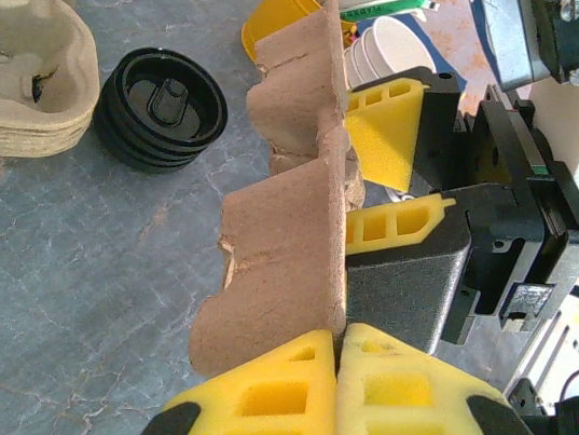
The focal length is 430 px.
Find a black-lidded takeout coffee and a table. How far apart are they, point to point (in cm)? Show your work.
Black-lidded takeout coffee: at (162, 109), depth ~ 33.8 cm
Table: at (97, 256), depth ~ 31.4 cm
Gap across the image ~ 12.0 cm
Depth gap = 33.8 - 31.4 = 2.4 cm
Straight-line distance = sqrt(gap across the image**2 + depth gap**2) = sqrt(12.0**2 + 2.4**2) = 12.2 cm
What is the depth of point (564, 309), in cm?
77.3
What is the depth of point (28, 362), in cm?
26.5
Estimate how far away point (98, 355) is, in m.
0.291
